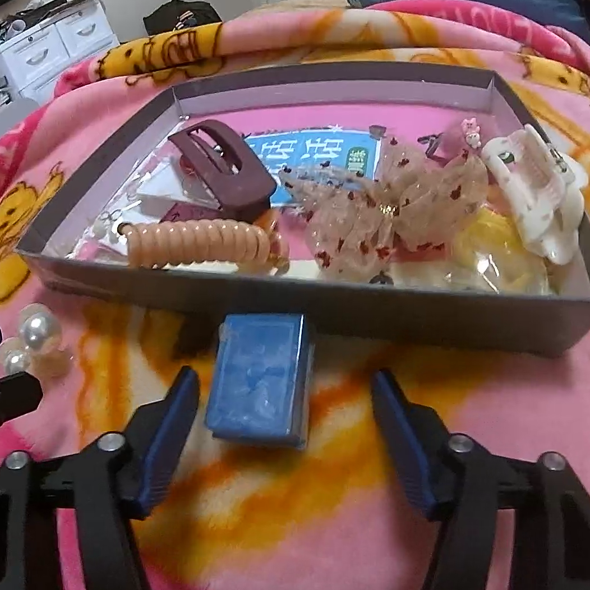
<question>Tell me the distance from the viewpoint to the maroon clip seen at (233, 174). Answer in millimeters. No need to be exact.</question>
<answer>172 mm</answer>
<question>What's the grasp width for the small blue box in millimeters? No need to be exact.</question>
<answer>30 mm</answer>
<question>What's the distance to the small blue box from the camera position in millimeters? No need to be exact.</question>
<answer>108 mm</answer>
